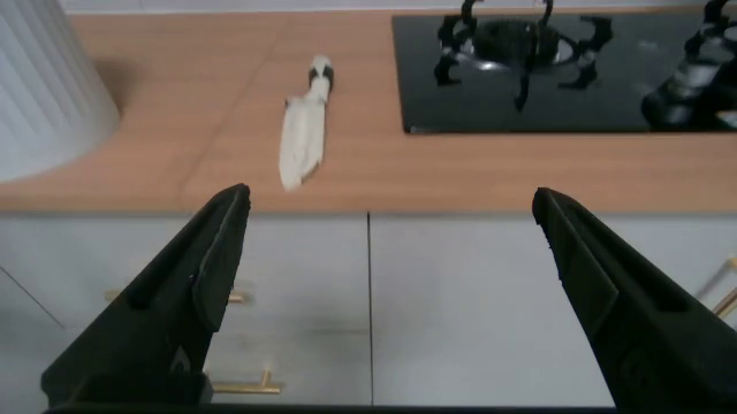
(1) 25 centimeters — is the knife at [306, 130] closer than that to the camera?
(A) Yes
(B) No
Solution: B
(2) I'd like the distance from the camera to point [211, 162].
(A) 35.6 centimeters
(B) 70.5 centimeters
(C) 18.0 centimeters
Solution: A
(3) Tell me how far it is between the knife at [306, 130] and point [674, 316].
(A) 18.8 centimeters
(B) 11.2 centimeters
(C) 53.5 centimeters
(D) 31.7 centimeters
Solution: D
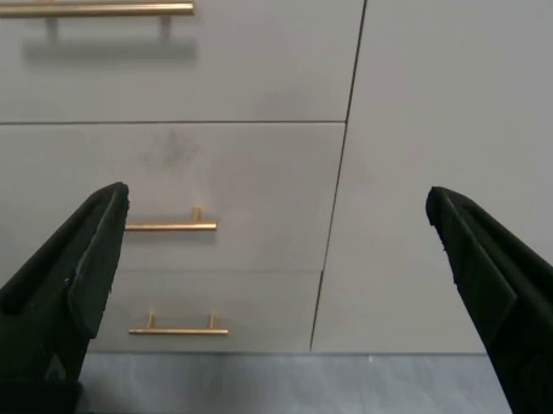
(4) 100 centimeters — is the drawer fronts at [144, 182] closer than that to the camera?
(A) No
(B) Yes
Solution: B
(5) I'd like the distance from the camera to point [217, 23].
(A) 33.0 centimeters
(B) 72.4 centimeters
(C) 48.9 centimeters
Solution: A
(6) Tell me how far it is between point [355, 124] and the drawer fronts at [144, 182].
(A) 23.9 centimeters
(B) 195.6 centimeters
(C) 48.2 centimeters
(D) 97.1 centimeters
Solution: A
